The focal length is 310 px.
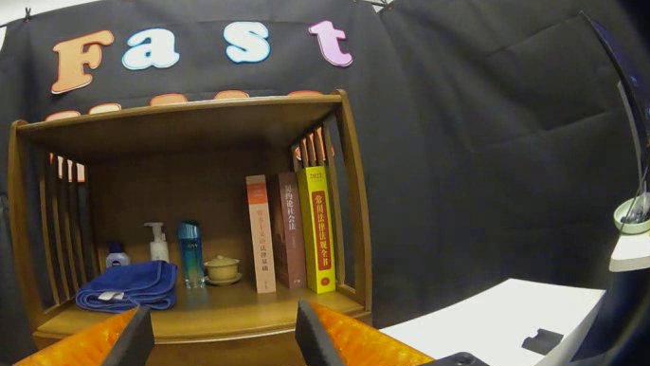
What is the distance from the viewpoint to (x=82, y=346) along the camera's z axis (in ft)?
0.23

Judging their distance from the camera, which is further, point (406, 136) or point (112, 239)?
point (406, 136)

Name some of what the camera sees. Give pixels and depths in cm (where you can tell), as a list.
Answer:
- white pump bottle [156,243]: 74.2 cm
- counter [212,312]: 54.5 cm
- folded blue towel [129,285]: 52.8 cm
- small lidded ceramic cup [223,269]: 75.0 cm
- white table [496,327]

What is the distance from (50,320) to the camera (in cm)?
36.7

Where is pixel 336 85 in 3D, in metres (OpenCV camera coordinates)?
(0.087, -0.568, 1.551)

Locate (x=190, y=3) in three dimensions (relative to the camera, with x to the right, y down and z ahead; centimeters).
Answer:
(-67.7, -123.1, 141.3)

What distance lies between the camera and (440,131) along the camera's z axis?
1.65m

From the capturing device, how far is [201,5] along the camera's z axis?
4.696 ft

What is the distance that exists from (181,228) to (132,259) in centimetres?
20.5

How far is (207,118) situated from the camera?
0.56 metres

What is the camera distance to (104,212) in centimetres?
72.7

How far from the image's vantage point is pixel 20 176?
35.7 cm

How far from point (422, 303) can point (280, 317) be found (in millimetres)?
1206

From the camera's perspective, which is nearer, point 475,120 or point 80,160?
point 80,160

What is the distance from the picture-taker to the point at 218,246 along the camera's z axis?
83.8cm

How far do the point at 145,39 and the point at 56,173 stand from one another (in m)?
1.16

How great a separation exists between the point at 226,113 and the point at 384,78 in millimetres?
1357

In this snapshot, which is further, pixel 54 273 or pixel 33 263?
pixel 54 273
